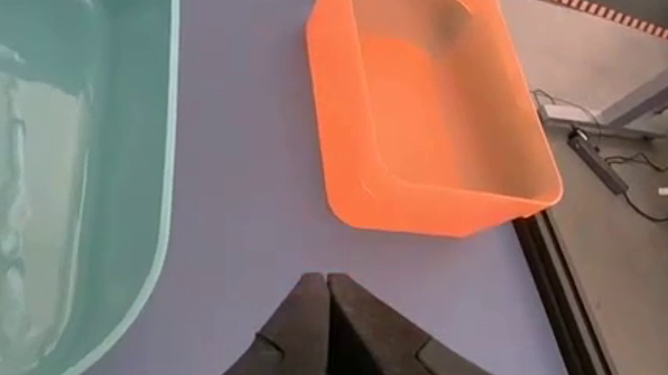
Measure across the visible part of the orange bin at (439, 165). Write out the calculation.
Physical size ≈ 14.2 cm
Edge pixels: (316, 115), (514, 52)
Apparent size = √((514 − 316)² + (115 − 52)²) = 208 px
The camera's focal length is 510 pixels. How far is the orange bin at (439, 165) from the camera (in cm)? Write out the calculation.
Depth = focal length × physical size / apparent size = 510 × 14.2 / 208 = 34.8 cm
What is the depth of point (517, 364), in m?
0.31
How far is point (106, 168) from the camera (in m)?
0.25
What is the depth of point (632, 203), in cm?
186.2
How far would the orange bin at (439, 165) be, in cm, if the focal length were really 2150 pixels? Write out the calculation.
Depth = focal length × physical size / apparent size = 2150 × 14.2 / 208 = 146.8 cm
